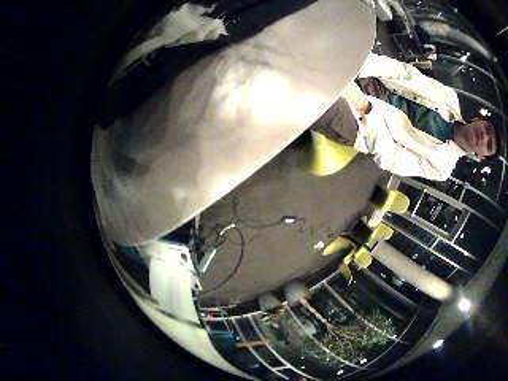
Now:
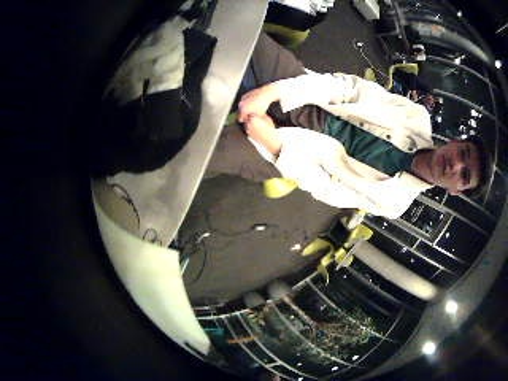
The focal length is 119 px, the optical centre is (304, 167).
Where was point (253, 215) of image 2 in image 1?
[283, 206]
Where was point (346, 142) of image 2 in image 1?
[406, 112]
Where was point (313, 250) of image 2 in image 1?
[334, 249]
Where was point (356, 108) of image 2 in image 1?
[409, 84]
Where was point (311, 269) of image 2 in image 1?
[330, 269]
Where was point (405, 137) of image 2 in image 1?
[447, 111]
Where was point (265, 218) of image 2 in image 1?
[295, 210]
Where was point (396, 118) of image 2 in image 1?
[437, 94]
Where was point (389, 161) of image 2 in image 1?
[439, 129]
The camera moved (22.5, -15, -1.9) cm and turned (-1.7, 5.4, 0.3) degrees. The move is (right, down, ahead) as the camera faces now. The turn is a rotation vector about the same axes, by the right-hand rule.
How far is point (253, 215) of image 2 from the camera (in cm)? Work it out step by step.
In image 1: (283, 206)
Lens distortion: too large to triangulate
Depth ~ 111.2 cm
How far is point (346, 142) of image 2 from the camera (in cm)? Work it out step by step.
In image 1: (406, 112)
Lens distortion: too large to triangulate
Depth ~ 42.5 cm
